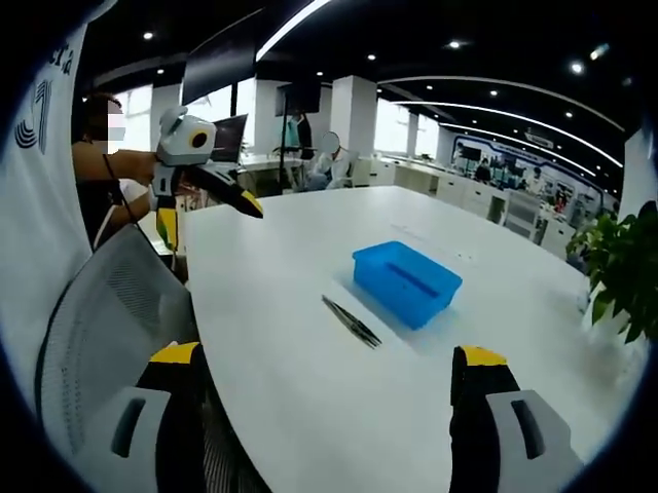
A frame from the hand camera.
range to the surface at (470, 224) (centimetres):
76.1
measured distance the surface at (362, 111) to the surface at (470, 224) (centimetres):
409.1
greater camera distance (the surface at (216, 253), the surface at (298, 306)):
surface at (216, 253)
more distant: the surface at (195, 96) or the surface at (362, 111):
surface at (362, 111)
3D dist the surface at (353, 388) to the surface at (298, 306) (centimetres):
15.5
